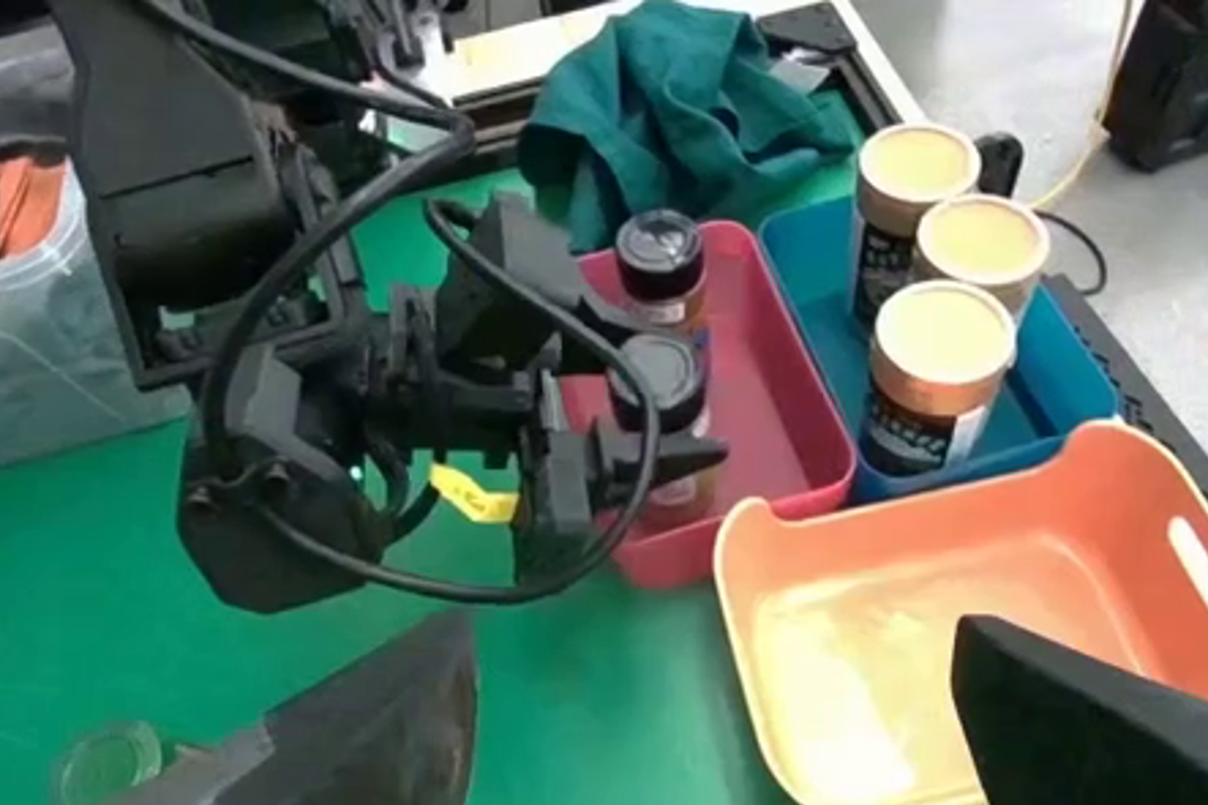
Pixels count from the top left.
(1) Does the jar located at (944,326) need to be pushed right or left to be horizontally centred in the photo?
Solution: Left
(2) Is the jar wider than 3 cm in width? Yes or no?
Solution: Yes
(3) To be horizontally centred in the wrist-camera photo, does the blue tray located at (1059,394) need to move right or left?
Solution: Left
